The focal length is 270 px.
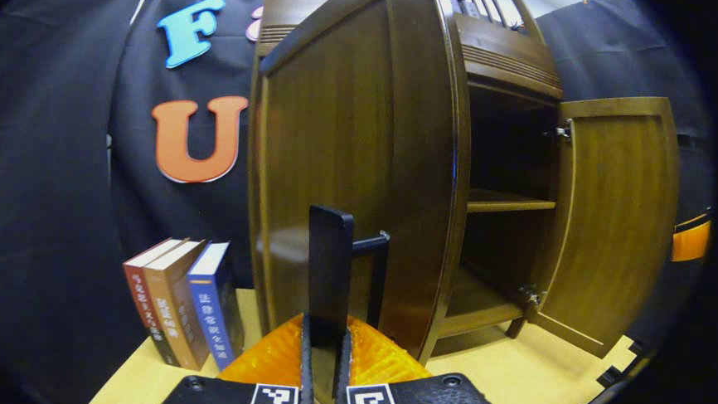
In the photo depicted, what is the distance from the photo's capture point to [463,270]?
0.697m

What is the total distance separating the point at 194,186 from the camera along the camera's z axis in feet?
2.225

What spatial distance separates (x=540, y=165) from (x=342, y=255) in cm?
53.9

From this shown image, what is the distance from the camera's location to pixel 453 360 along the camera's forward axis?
43.3cm

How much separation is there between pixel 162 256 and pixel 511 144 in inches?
29.60

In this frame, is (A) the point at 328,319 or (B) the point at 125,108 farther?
(B) the point at 125,108

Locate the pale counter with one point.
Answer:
(531, 387)

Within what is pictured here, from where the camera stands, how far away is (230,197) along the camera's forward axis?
0.706 meters

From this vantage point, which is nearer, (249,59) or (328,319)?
(328,319)

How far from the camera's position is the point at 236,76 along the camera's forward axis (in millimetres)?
658

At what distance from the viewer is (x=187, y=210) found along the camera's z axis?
683mm

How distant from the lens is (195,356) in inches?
13.36

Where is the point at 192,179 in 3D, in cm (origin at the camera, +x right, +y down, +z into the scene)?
(-48.9, -7.6, 67.2)

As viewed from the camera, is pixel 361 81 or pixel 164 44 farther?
pixel 164 44

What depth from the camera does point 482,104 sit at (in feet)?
1.523

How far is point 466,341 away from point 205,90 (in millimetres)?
1038

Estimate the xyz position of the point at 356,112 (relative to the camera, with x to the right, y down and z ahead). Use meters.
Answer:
(-0.001, -0.060, 0.148)

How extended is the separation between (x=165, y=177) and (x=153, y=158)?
8.0 cm
